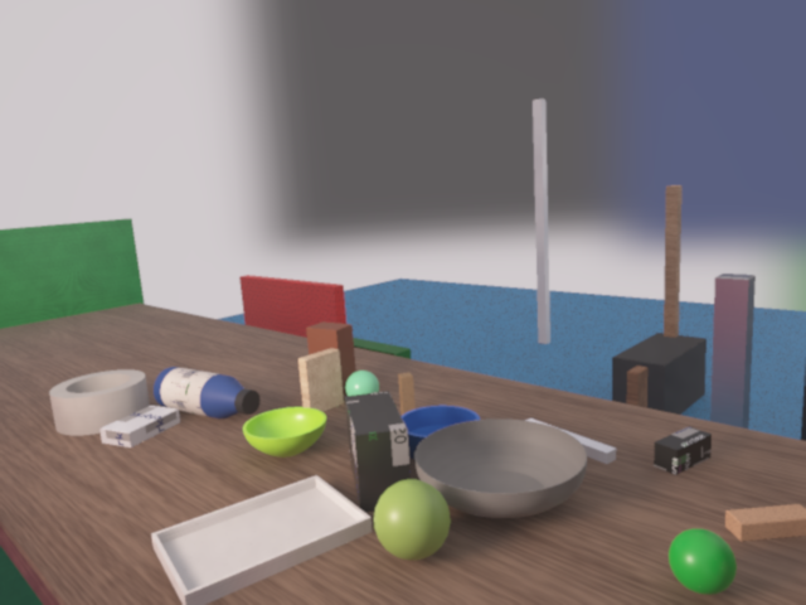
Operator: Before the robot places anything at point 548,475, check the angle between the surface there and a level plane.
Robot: 26°.
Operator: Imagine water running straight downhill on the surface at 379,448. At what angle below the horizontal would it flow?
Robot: 90°.
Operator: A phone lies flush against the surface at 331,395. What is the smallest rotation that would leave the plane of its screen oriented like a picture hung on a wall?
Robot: 0°.
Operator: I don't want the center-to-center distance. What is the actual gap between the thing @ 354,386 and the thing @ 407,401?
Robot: 2 inches.
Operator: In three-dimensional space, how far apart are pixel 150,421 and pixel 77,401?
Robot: 4 inches.
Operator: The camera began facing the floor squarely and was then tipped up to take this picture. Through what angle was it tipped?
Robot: 79°.
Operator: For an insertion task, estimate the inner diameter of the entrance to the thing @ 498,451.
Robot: 6 inches.
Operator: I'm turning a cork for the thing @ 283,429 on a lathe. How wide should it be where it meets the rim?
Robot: 3 inches.
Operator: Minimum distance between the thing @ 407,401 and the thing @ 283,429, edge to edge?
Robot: 4 inches.
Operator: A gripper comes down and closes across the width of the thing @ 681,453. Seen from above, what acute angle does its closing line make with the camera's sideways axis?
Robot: 58°.
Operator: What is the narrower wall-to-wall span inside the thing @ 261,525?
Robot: 4 inches.
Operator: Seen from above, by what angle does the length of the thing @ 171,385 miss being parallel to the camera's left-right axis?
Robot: 32°.
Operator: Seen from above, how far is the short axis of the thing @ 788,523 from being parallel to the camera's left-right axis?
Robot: 88°.
